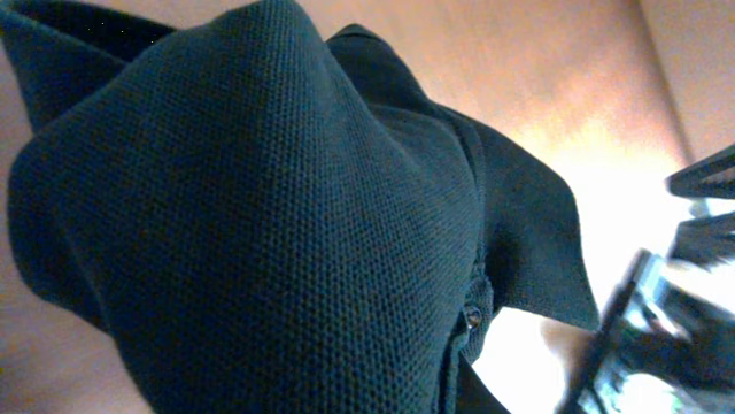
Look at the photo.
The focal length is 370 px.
depth check: the surface at 603,297 beyond the surface at 677,353? (yes/no) Answer: Yes
How far into the scene is the surface at 716,339, counting from the camera? Reply in plain English. Answer: The range from the camera to the surface at 716,339 is 43.3 centimetres.
Measure the surface at 636,355 to the surface at 677,353, straight line. Reply in plain English. Answer: As the crow flies, the surface at 636,355 to the surface at 677,353 is 4.6 centimetres.
how much behind the surface at 712,386 is the surface at 636,355
Reply in plain English. Answer: The extra depth of the surface at 636,355 over the surface at 712,386 is 7.5 centimetres.
